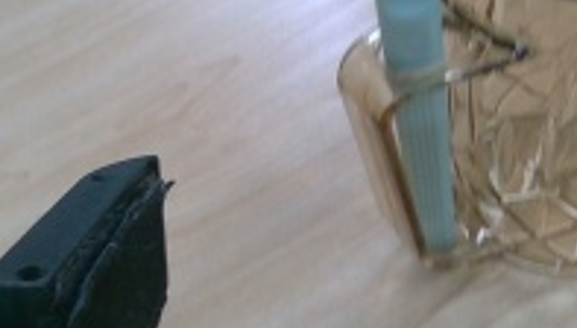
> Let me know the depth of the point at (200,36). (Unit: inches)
12 in
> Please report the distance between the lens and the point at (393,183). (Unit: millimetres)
153 mm
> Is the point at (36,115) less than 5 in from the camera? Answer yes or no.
no
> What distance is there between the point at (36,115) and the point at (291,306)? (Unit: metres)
0.15 m
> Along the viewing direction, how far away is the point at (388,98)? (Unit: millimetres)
132 mm
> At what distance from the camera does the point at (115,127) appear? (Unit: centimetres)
27 cm
